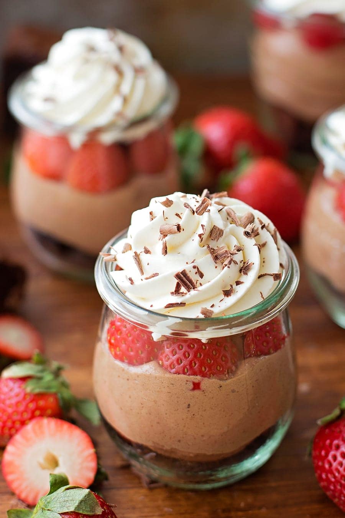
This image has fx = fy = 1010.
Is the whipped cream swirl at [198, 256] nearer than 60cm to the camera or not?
yes
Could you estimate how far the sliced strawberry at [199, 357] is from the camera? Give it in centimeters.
The sliced strawberry at [199, 357] lies at roughly 32.6cm from the camera.
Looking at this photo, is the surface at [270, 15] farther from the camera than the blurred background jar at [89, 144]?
yes
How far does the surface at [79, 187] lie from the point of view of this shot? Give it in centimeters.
From the viewpoint of this photo, the surface at [79, 187] is 44.2cm away.
